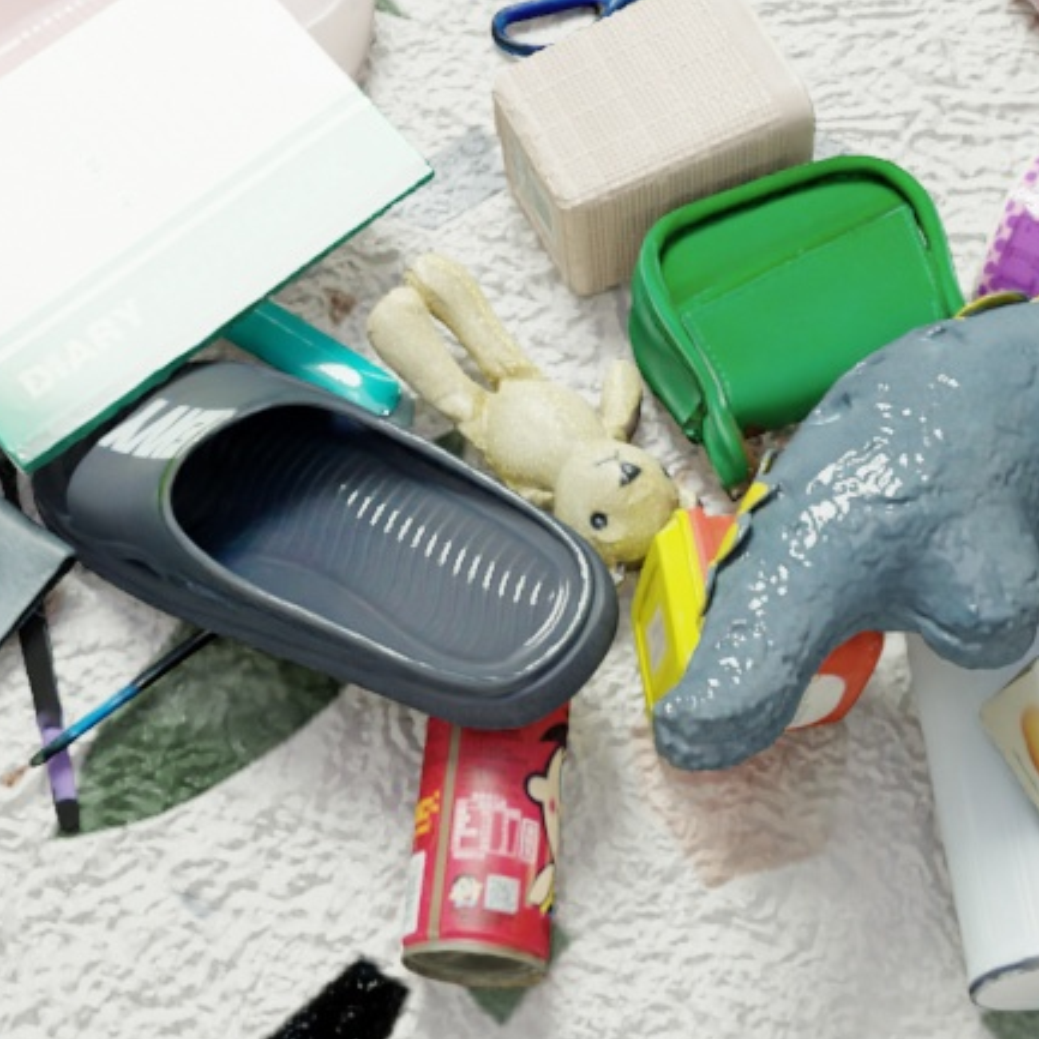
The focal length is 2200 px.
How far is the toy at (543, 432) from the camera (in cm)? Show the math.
Edges: (389, 290), (677, 511)
Actual size ≈ 14.5 cm
Size in pixels = √((677 − 389)² + (511 − 290)²) = 363 px
Distance = focal length × actual size ÷ size in pixels = 2200 × 14.5 ÷ 363 = 87.9 cm
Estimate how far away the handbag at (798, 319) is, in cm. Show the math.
Edges: (654, 396), (914, 179)
Actual size ≈ 13.8 cm
Size in pixels = √((914 − 654)² + (396 − 179)²) = 339 px
Distance = focal length × actual size ÷ size in pixels = 2200 × 13.8 ÷ 339 = 89.6 cm
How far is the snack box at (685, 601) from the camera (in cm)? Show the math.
Edges: (632, 634), (884, 634)
Actual size ≈ 9.4 cm
Size in pixels = 884 − 632 = 252 px
Distance = focal length × actual size ÷ size in pixels = 2200 × 9.4 ÷ 252 = 82.1 cm
